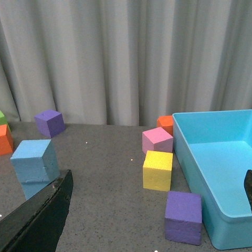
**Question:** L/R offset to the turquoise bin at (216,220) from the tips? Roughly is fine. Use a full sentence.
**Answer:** Taken left-right from the claw, the turquoise bin at (216,220) is located 11 cm right.

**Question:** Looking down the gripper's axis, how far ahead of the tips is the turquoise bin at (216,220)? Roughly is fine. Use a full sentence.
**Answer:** Depth-wise, along the approach, the turquoise bin at (216,220) lies in front of the fingers by 13 cm.

